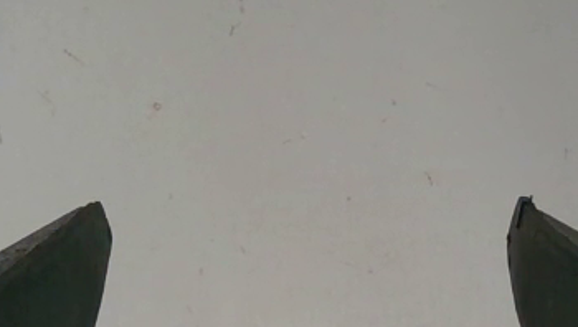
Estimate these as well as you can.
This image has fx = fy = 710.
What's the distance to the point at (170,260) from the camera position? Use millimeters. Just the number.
372

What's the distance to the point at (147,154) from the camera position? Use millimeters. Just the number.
373

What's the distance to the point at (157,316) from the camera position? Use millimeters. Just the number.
378

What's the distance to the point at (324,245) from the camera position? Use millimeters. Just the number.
340

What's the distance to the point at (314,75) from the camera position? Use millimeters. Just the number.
336

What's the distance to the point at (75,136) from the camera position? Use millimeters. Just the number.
389

